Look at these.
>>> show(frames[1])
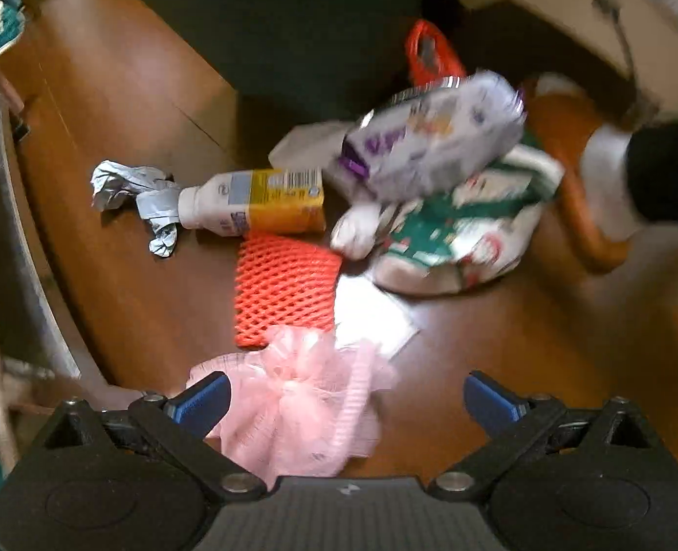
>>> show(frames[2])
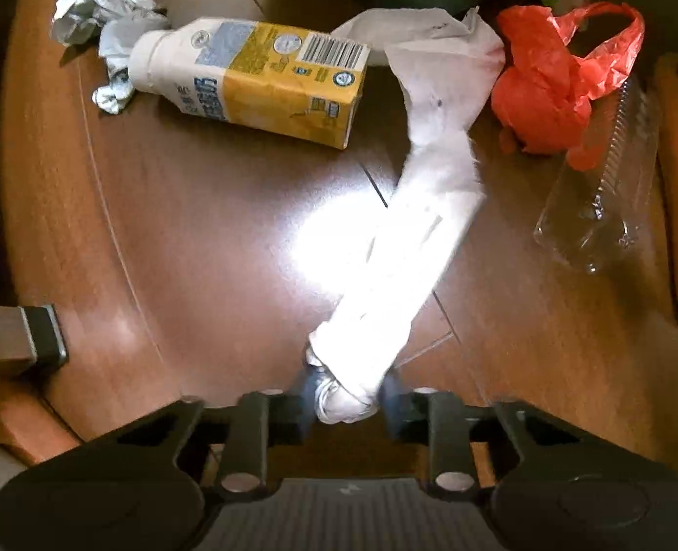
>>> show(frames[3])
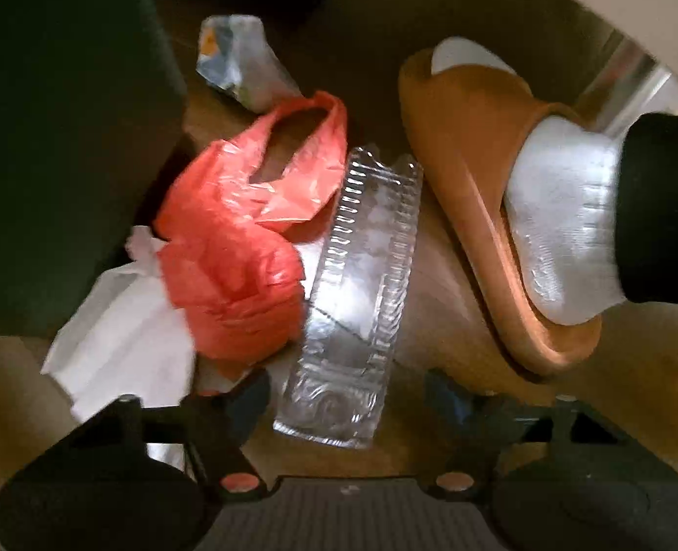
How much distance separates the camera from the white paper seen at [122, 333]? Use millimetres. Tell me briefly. I'd say 191 mm.
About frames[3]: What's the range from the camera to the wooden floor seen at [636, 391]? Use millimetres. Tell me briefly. Roughly 213 mm from the viewpoint.
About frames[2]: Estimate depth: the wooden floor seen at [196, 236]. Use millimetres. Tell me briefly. Approximately 179 mm.
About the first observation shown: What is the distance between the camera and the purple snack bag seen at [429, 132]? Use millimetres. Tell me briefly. Depth: 262 mm.
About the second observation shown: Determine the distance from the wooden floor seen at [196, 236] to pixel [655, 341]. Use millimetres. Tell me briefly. Somewhere around 312 mm.
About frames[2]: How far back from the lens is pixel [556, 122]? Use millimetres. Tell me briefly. 162 mm from the camera.
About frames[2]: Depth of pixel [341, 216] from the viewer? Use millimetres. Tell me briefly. 184 mm from the camera.
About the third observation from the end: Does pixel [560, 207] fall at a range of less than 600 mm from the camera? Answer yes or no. yes
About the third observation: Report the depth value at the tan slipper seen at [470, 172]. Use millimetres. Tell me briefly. 209 mm.
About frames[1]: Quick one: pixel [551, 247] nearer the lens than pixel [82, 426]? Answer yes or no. no
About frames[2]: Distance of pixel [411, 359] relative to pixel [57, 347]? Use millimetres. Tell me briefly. That's roughly 199 mm.
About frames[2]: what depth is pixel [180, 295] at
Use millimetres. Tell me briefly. 175 mm or so.
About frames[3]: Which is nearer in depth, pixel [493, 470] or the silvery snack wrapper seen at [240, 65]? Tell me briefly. Pixel [493, 470].
